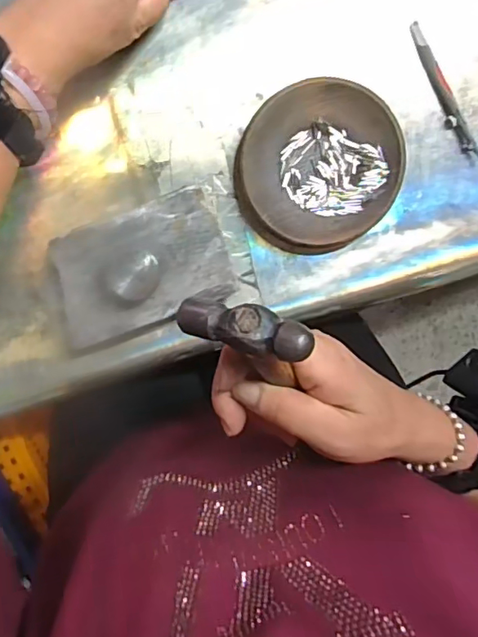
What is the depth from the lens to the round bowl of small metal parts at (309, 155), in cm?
37.2
